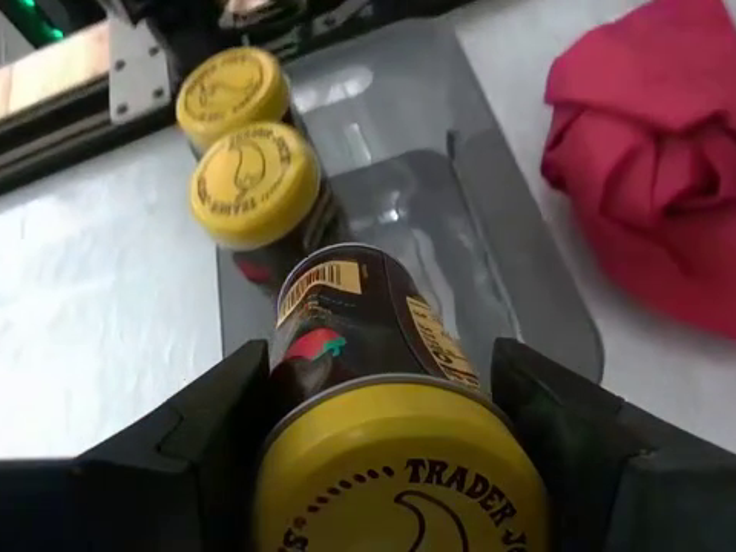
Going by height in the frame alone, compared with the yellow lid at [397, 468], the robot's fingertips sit higher.
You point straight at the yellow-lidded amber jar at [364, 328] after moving 0.2 inches to the left and 0.6 inches up.
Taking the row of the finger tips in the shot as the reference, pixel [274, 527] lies below it.
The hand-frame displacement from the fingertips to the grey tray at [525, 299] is 3.3 inches to the right, 1.5 inches down and 5.2 inches forward.
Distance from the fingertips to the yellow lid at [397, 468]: 1.7 inches.
